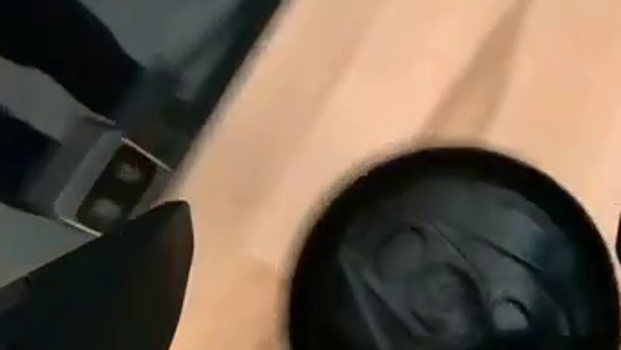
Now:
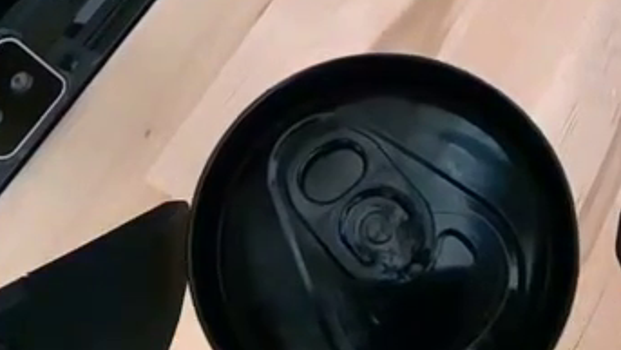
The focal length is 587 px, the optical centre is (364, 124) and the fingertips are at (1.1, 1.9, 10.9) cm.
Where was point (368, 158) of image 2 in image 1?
[428, 239]
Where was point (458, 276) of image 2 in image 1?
[515, 338]
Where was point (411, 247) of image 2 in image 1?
[472, 315]
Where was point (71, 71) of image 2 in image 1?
[170, 156]
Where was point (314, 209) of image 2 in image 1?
[389, 281]
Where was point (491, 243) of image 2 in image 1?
[543, 305]
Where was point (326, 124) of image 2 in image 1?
[394, 206]
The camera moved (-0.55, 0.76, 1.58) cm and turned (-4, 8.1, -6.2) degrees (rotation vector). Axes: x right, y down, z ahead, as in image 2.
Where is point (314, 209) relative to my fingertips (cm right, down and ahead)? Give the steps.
Match in image 1: (389, 281)
Lens distortion: small
Without the rotation = (389, 281) rotated by (4, -8.1, 6.2) degrees = (291, 236)
Disparity in y = 236 − 209 = 27 px
Pixels from centre = 236 − 124 = 112 px
Depth = (focal length × move down − pixels from centre × move ahead) / disparity = (587 × 0.76 − 112 × 1.58) / 27 = (446.12 − 176.96) / 27 = 269.16 / 27 = 10.0 cm
Right of the camera = (x − centre x) × depth / focal length = (314 − 364) × 10.0 / 587 = -0.9 cm
Down from the camera = (y − centre y) × depth / focal length = (209 − 124) × 10.0 / 587 = 1.4 cm
From the fingertips = (right, down, depth) − fingertips = (-0.9, 1.4, 10.0) − (1.1, 1.9, 10.9) = (-2.0, -0.5, -0.9) cm
Between the fingers? yes
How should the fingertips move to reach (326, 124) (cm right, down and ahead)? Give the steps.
Match in image 1: (394, 206)
Lens distortion: small
Without the rotation = (394, 206) rotated by (4, -8.1, 6.2) degrees = (304, 163)
Disparity in y = 163 − 124 = 39 px
Pixels from centre = 163 − 124 = 39 px
Depth = (focal length × move down − pixels from centre × move ahead) / disparity = (587 × 0.76 − 39 × 1.58) / 39 = (446.12 − 61.62) / 39 = 384.5 / 39 = 9.9 cm
Right of the camera = (x − centre x) × depth / focal length = (326 − 364) × 9.9 / 587 = -0.6 cm
Down from the camera = (y − centre y) × depth / focal length = (124 − 124) × 9.9 / 587 = 0.0 cm
From the fingertips = (right, down, depth) − fingertips = (-0.6, 0.0, 9.9) − (1.1, 1.9, 10.9) = (-1.7, -1.9, -1.0) cm
Between the fingers? no
